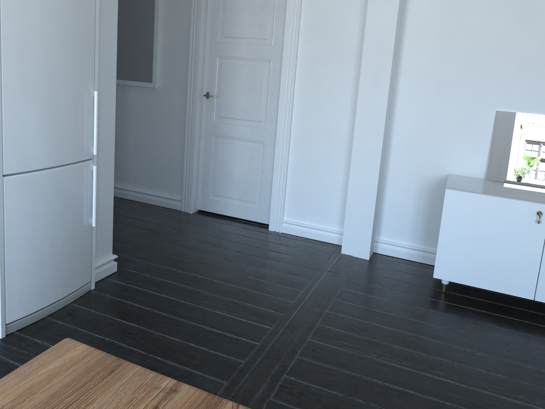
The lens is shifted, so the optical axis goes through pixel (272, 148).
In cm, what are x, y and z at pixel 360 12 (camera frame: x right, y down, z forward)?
(69, -106, 365)

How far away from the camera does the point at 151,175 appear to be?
4.62m

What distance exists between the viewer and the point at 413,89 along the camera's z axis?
3.57 m

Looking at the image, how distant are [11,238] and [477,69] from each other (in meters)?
3.12

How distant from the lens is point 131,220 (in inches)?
163

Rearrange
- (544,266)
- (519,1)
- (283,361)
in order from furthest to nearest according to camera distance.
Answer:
(519,1)
(544,266)
(283,361)

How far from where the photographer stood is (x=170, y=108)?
4.44 metres

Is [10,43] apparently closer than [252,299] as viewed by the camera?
Yes

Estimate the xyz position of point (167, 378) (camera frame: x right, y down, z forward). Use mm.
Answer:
(-231, 507, 1035)

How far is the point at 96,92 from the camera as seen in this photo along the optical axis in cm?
261

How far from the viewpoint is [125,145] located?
15.4 feet

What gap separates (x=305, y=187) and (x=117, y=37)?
2.33m

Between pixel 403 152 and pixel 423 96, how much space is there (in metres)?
0.46

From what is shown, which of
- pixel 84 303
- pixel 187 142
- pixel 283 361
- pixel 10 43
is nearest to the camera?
pixel 10 43

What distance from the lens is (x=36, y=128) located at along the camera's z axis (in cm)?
230

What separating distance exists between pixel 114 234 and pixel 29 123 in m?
1.73

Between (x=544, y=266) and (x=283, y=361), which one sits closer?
(x=283, y=361)

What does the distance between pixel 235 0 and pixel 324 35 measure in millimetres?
896

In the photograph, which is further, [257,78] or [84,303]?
[257,78]

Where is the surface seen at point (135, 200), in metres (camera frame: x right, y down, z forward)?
(-1.37, 0.52, 4.70)

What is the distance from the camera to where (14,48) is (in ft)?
7.03

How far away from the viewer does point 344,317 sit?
2767 mm

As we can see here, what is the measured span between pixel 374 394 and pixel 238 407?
4.54 ft
